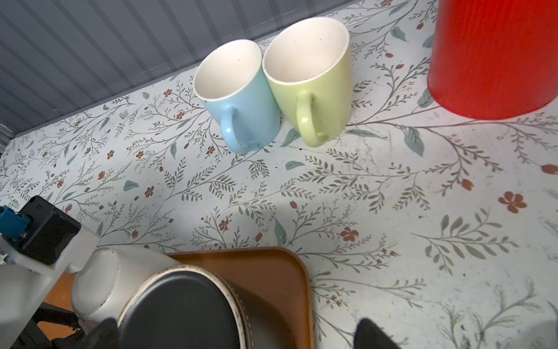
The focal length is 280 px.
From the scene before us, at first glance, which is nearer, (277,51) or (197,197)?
(277,51)

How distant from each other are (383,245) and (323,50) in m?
0.189

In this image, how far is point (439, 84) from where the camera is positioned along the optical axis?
1.004 feet

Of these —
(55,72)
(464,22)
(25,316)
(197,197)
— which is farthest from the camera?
(55,72)

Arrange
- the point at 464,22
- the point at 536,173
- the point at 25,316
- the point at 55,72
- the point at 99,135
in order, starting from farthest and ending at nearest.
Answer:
the point at 55,72, the point at 99,135, the point at 536,173, the point at 464,22, the point at 25,316

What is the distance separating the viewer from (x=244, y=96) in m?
0.279

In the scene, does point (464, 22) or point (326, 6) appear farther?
point (326, 6)

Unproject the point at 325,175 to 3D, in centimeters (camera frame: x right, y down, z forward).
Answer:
(4.8, 0.0, 32.1)

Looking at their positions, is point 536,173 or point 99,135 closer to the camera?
point 536,173

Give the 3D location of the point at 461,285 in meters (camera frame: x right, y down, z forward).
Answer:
(0.138, 0.080, 0.242)

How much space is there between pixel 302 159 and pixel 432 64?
0.157 m

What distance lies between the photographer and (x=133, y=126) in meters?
0.479

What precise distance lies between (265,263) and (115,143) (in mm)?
361

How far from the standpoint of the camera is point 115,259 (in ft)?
0.718

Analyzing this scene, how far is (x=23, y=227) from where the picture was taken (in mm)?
163

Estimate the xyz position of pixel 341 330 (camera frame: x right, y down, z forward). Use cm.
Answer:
(5.0, 12.2, 24.8)

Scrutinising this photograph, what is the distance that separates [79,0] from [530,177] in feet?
2.059

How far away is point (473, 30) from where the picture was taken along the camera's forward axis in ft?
0.793

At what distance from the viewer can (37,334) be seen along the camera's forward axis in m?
0.176

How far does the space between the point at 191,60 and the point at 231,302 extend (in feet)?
1.625

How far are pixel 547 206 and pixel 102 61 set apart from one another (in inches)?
26.53

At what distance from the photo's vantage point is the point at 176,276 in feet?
0.606

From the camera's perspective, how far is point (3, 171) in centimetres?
55.7
